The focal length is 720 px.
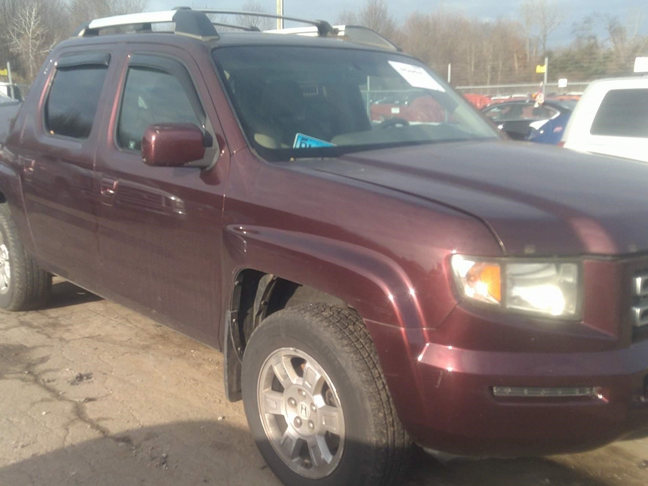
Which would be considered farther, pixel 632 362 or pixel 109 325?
pixel 109 325

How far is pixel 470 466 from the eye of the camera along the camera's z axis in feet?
11.0

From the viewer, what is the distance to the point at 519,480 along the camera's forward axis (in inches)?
127

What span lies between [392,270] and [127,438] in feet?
6.06

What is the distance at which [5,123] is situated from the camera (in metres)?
5.14

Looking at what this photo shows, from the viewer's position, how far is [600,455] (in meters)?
3.44

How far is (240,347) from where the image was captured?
3.33 meters

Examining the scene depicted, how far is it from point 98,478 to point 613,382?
220 cm

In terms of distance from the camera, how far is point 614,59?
24.8m

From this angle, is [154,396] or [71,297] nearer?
[154,396]

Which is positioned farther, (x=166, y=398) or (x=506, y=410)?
(x=166, y=398)

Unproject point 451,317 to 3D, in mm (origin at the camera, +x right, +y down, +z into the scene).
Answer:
(419, 245, 2401)

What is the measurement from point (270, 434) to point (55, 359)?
215 cm

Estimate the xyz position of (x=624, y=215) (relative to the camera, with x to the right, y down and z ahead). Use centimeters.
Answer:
(103, -9, 255)

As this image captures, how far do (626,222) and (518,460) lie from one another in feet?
4.67

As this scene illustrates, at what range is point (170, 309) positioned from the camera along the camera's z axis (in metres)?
3.70

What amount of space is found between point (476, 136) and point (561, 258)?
1.67 meters

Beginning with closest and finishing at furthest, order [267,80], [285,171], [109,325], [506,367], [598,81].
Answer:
[506,367] < [285,171] < [267,80] < [109,325] < [598,81]

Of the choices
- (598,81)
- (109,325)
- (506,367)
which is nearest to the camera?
(506,367)

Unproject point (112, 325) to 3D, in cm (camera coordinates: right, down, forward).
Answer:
(-158, 61, 530)

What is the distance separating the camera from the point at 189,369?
4.47 meters

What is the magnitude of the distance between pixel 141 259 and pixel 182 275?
378 millimetres

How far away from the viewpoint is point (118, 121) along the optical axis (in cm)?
395
